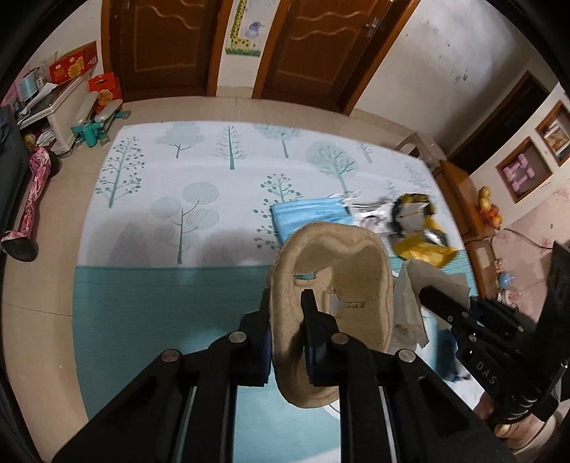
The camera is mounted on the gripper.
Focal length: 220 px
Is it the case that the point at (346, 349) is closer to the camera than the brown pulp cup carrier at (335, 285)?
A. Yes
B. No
A. Yes

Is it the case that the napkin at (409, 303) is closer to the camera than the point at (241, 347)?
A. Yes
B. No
B. No

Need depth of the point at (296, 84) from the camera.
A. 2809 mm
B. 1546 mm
B. 1546 mm

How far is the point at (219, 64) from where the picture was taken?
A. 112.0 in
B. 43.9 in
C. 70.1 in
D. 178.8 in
B. 43.9 in

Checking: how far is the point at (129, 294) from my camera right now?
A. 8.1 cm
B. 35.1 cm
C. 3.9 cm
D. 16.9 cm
D. 16.9 cm

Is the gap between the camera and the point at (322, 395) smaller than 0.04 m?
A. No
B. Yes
A. No

